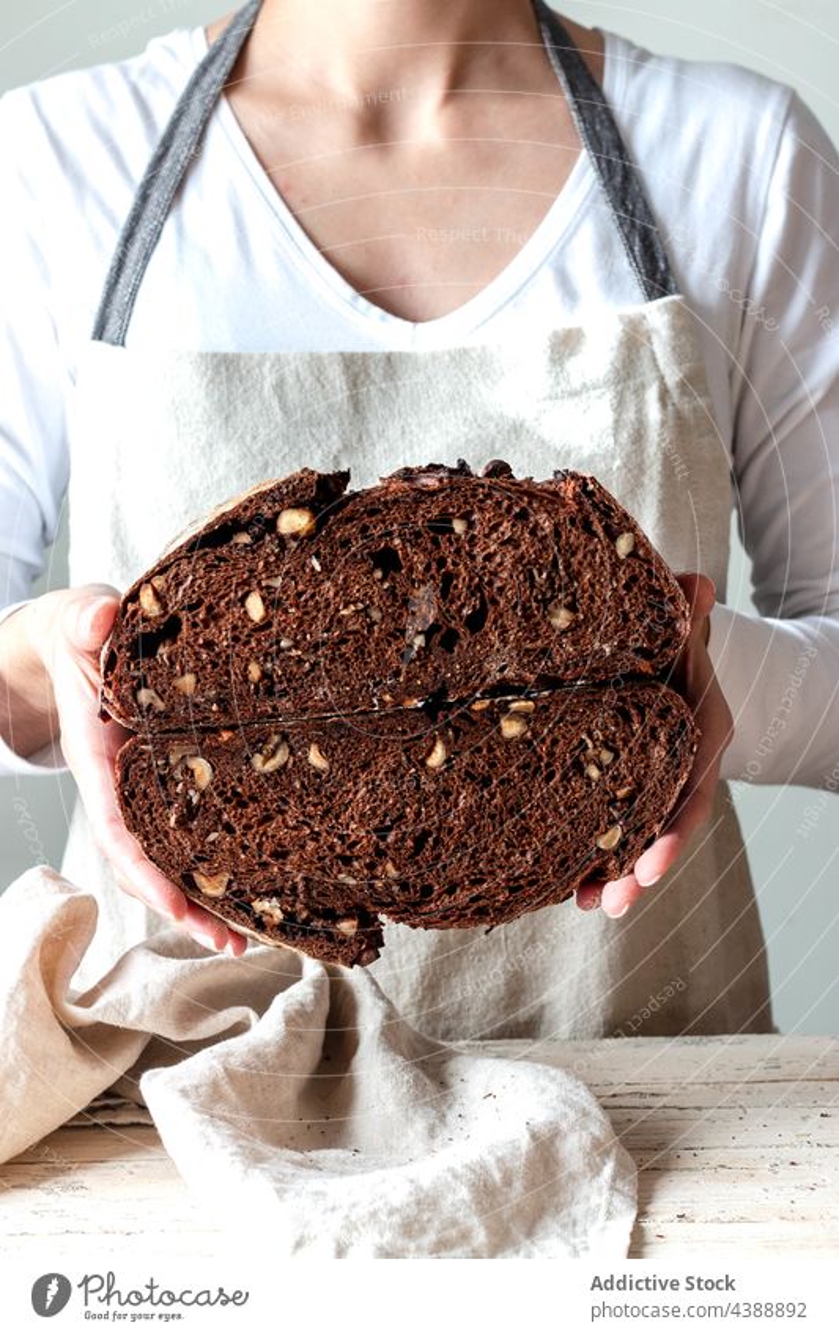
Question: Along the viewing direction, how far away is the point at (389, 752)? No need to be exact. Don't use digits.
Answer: Nine hundred forty-three millimetres

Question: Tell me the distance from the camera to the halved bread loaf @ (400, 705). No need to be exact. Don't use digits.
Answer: Nine hundred thirty-seven millimetres

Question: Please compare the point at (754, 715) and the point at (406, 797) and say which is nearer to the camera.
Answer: The point at (406, 797)

